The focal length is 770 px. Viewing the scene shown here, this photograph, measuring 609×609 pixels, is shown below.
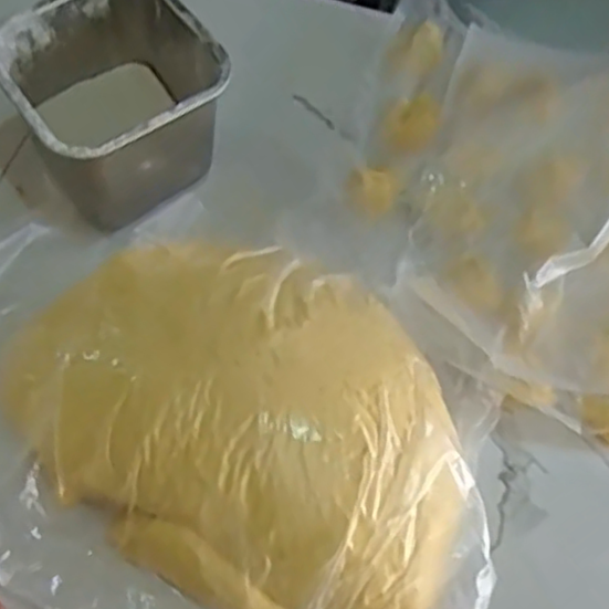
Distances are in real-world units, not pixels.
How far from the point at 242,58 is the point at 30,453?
320mm

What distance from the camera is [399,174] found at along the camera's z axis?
0.511m

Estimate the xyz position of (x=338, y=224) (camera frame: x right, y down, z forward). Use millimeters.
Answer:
(20, -47, 481)

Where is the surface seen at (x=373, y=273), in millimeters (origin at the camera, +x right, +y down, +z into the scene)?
(38, -17, 451)

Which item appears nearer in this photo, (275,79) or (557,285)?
(557,285)

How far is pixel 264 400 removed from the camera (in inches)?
14.67

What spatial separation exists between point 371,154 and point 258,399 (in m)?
0.216

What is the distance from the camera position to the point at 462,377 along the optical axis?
432 millimetres

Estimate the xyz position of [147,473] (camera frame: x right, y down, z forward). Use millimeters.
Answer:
(-77, 83, 367)

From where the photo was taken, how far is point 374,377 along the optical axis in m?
0.397

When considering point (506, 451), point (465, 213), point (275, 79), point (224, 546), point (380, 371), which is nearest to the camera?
point (224, 546)

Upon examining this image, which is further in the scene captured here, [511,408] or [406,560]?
[511,408]

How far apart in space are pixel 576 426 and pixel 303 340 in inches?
6.19

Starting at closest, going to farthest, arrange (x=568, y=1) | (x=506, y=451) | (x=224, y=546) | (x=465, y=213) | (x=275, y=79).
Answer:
(x=224, y=546)
(x=506, y=451)
(x=465, y=213)
(x=275, y=79)
(x=568, y=1)

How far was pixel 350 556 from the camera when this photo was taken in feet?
1.161

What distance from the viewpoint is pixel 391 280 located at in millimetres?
453

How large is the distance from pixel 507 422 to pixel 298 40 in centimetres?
30.7

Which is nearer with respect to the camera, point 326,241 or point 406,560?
point 406,560

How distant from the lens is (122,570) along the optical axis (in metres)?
0.376

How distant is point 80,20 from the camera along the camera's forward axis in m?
0.475

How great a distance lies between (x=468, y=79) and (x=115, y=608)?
40.3 cm

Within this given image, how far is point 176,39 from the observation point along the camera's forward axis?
492mm
